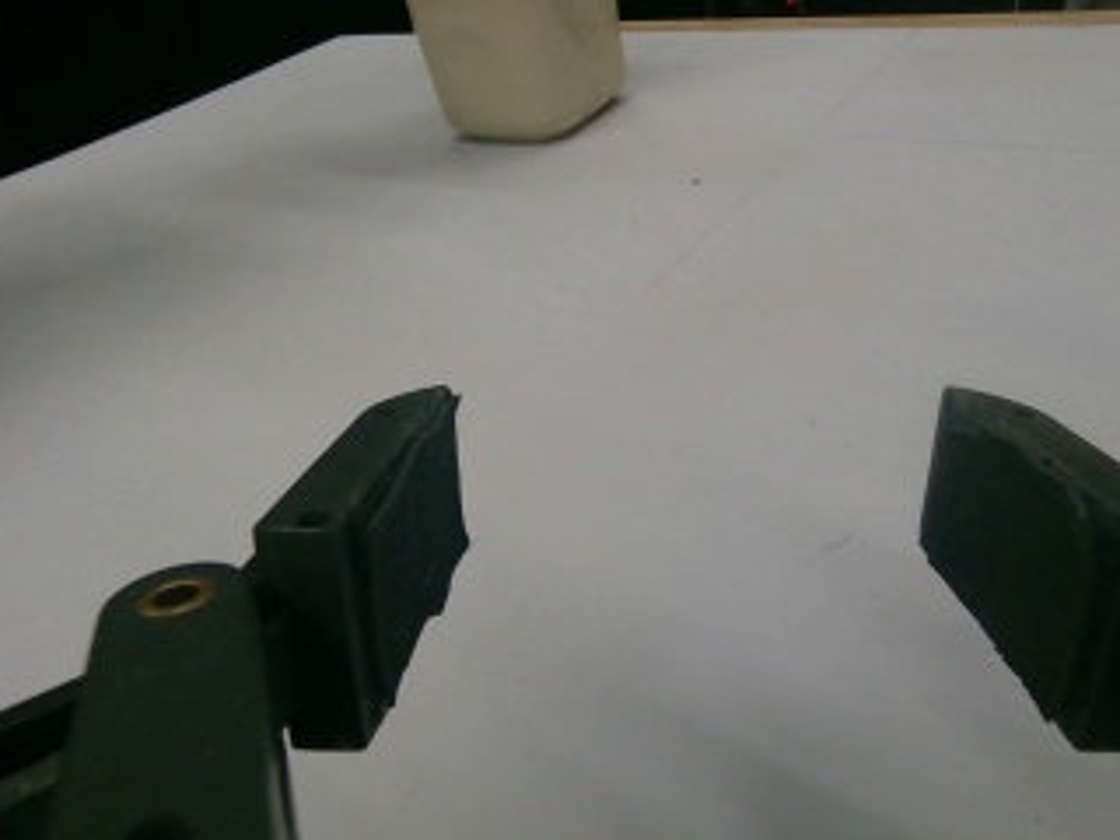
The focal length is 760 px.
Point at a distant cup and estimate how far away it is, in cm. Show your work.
Position in the image: (519, 64)
Edges: (428, 71), (624, 71)
Span in pixels = 624 - 428 = 196 px
True span: about 9.8 cm
Distance = focal length * true span / span in pixels = 760 * 9.8 / 196 = 38.0 cm
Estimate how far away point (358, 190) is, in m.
0.37
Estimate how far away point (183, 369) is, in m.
0.27
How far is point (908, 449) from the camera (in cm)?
17.8
